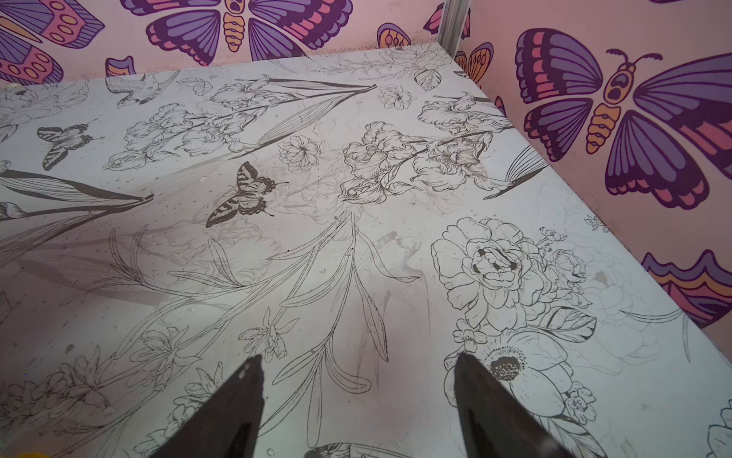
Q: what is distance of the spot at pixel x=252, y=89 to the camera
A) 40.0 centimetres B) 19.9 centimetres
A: A
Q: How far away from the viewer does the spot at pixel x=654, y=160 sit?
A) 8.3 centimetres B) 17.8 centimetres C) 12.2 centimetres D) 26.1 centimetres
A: D
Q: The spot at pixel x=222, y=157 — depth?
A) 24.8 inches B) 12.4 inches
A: B
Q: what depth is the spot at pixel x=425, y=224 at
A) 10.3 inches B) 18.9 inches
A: A
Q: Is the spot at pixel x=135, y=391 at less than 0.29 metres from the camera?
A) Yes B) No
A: A
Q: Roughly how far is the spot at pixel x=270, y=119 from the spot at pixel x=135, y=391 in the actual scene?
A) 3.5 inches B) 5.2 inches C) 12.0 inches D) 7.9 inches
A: C
